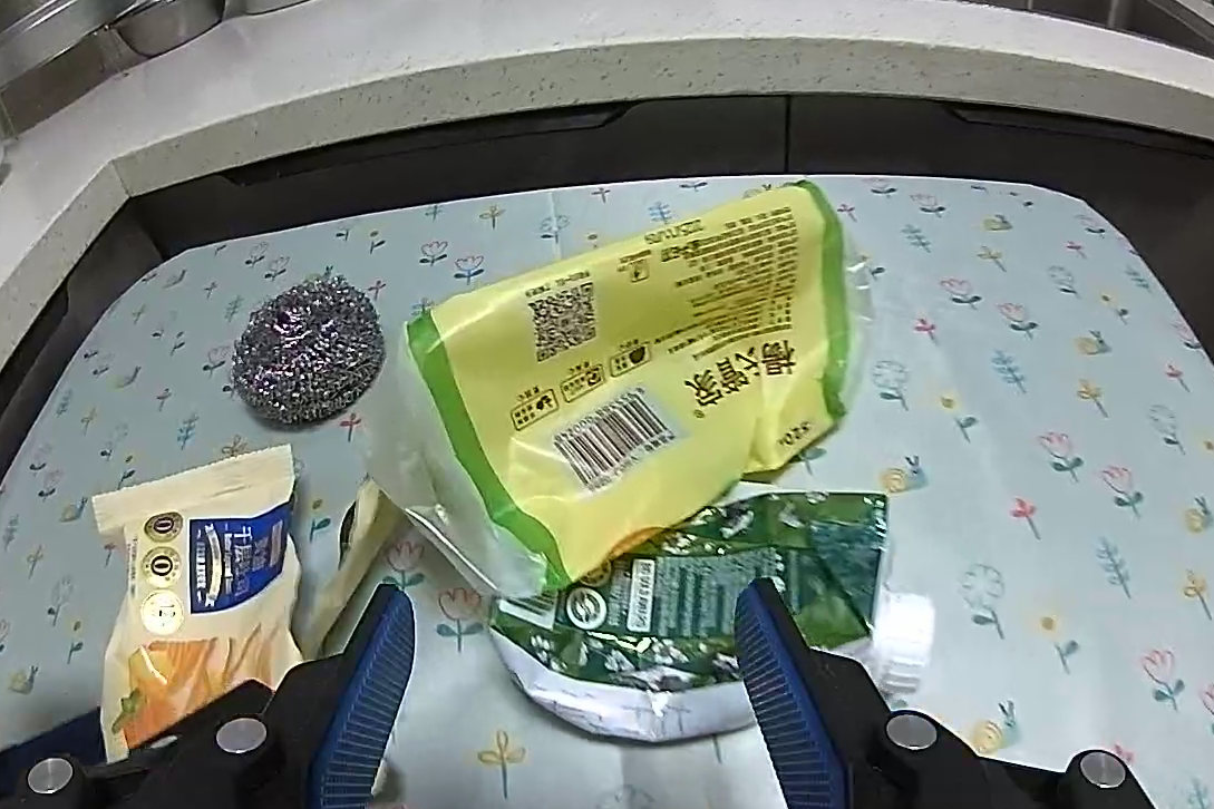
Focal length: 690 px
Any idea how wide the yellow snack packet located at (572, 406) is? -> About 8 cm.
Find the depth of the yellow snack packet located at (572, 406). -> About 19 cm.
